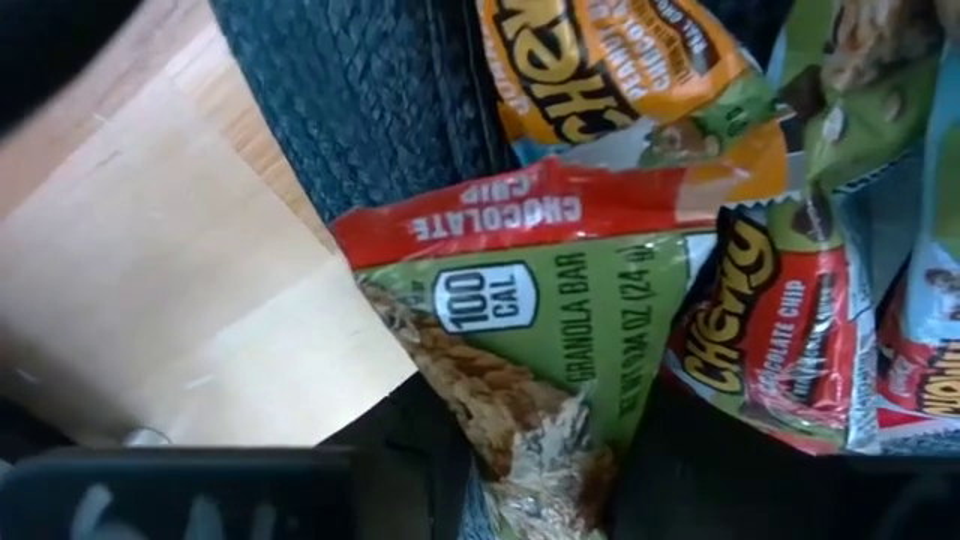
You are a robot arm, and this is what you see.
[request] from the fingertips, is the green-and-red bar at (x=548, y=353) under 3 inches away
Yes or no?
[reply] yes
